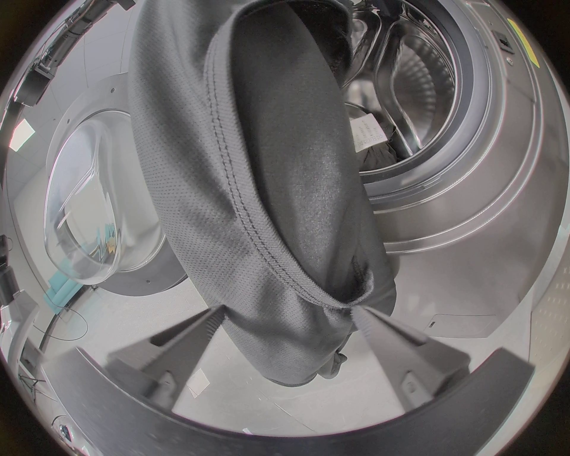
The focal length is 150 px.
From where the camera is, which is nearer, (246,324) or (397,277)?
(246,324)

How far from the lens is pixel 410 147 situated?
11.40 inches

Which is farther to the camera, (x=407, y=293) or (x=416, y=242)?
(x=407, y=293)

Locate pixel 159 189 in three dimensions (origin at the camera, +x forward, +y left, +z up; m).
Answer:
(0.063, 0.064, 0.019)

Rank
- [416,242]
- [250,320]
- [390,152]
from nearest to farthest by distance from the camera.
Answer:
[250,320] < [416,242] < [390,152]

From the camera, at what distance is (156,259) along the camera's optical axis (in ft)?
0.774

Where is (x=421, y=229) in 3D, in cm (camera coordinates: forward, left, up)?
(13.9, -15.2, -0.2)

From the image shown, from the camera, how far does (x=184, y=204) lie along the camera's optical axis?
0.214 ft

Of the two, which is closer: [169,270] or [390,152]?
[390,152]

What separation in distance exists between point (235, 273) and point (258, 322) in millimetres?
38

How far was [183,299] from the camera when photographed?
0.581m

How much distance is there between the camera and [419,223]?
0.138m

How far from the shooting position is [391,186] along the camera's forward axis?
142 mm

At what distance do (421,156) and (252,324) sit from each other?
0.251 m

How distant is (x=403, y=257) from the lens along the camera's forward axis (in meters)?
0.167

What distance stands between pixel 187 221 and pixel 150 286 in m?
0.325

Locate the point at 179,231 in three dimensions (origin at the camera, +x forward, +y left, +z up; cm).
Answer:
(7.2, 5.7, -0.2)

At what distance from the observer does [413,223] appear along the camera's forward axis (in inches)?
5.57

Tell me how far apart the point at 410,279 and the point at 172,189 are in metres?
0.272

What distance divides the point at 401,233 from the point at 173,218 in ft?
0.702

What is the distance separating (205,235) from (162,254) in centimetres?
25.7

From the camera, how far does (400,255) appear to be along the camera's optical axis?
0.549 feet

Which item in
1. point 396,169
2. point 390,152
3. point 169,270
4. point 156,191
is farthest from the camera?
point 169,270
